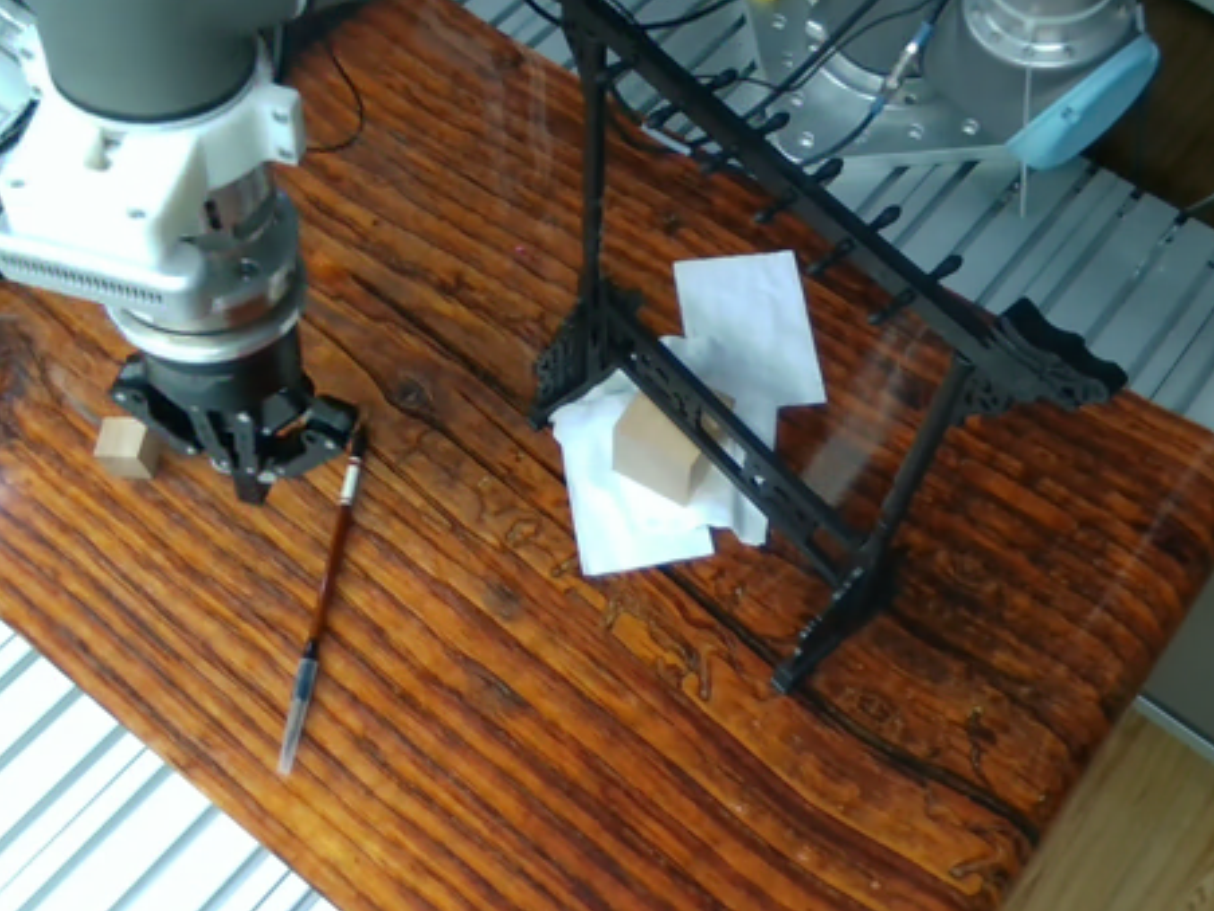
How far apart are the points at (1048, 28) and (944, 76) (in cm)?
12.0
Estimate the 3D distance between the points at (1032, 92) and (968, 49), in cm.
5.5
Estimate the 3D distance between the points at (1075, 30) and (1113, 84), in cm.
6.4
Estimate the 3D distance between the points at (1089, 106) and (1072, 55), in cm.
4.5
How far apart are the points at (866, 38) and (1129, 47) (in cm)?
20.8
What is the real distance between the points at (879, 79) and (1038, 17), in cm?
20.9
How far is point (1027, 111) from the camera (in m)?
0.87
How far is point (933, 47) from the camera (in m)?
0.91
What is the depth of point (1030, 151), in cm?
88.8
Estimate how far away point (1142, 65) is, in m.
0.86
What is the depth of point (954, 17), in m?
0.89
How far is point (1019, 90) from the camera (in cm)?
85.9
